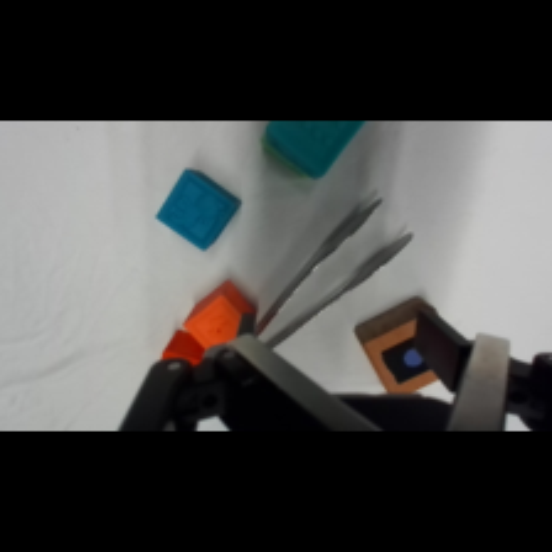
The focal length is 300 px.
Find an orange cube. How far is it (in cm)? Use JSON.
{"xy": [223, 314], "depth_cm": 30.9}
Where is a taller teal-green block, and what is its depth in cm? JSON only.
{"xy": [311, 141], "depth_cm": 21.5}
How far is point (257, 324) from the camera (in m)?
0.36
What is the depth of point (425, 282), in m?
0.35
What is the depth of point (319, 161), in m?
0.22
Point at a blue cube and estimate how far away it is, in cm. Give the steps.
Location: (198, 208)
Edges: (170, 190), (224, 226)
Apparent size = √((224 − 170)² + (226 − 190)²) = 65 px
True size ≈ 5.8 cm
Distance = focal length × true size / apparent size = 300 × 5.8 / 65 = 26.8 cm
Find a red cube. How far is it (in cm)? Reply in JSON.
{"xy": [178, 348], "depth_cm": 32.8}
